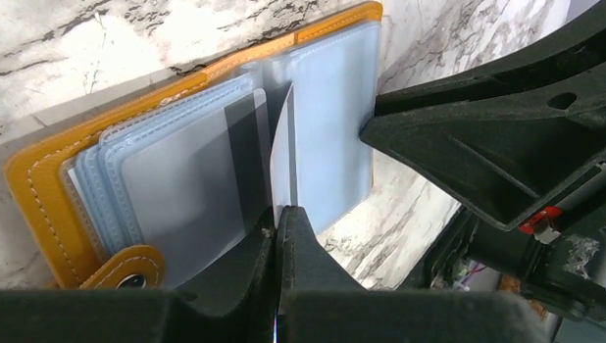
Relative to the camera, the surface at column 405, row 219 sits at a depth of 31.8 cm.
Looking through the camera, the surface at column 368, row 121 is about 20.1 cm away.
The nearer to the camera, of the surface at column 548, row 15 and the surface at column 138, row 191, is the surface at column 138, row 191.
Of the surface at column 25, row 32 and the surface at column 479, row 102, the camera is farther from the surface at column 479, row 102.
In camera coordinates, the surface at column 301, row 123 has a depth of 16.5 cm.
The 3D distance between the surface at column 368, row 121 and the surface at column 548, row 15 comes to 37.0 cm.
